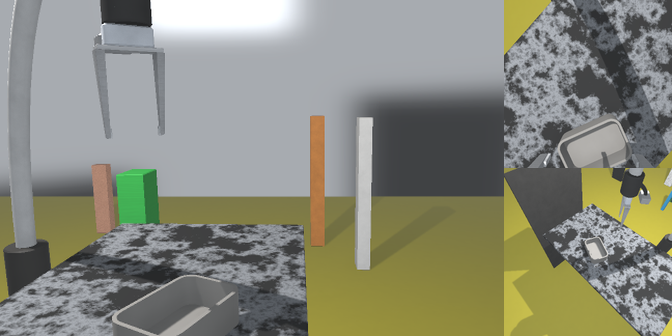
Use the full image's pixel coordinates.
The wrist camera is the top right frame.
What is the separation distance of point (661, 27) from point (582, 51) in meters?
0.22

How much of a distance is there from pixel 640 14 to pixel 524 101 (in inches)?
15.33

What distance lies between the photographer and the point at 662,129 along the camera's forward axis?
404 millimetres

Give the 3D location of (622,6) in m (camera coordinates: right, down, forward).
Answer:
(0.093, -0.206, 0.397)

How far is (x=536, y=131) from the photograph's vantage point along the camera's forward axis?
41.0cm

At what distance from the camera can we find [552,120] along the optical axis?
16.08 inches

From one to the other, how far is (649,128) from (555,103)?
26.7cm

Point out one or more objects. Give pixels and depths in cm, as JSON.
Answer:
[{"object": "bin", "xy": [595, 144], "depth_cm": 40.5}]

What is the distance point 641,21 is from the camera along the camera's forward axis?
39.7 cm

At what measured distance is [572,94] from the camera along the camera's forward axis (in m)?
0.41

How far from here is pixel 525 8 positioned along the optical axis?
1.20 metres

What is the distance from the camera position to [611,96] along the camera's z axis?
404 millimetres

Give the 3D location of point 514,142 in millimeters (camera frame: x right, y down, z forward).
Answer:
(-199, 161, 412)

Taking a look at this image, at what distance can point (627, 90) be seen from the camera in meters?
0.40
